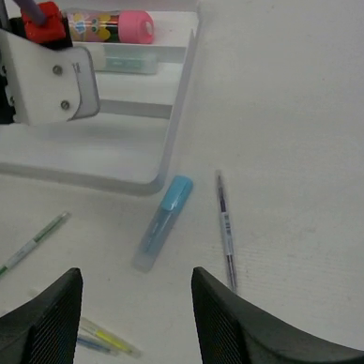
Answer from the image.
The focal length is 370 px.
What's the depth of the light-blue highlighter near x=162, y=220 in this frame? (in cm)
42.6
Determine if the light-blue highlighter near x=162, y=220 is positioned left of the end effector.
no
